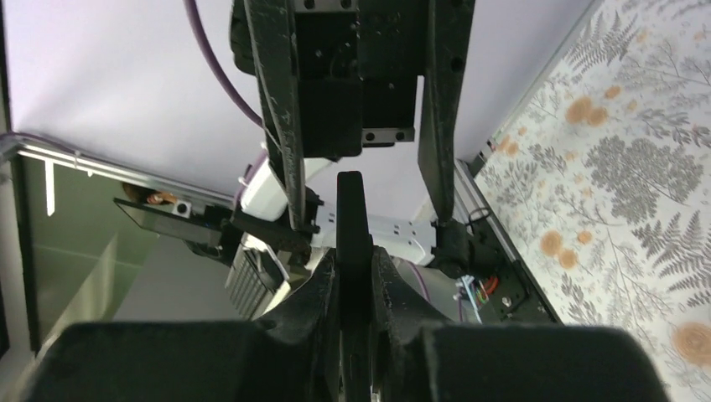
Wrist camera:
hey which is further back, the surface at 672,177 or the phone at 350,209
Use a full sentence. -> Of the two, the surface at 672,177 and the phone at 350,209, the farther is the surface at 672,177.
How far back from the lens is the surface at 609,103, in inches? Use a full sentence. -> The estimated depth of the surface at 609,103 from the camera is 20.8in.
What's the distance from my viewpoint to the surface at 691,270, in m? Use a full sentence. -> The depth of the surface at 691,270 is 0.382m.
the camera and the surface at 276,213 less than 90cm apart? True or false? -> true
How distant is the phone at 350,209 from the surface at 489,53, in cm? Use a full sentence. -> distance from the surface at 489,53 to the phone at 350,209 is roughly 72.0cm
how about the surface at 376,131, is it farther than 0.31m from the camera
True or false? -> false
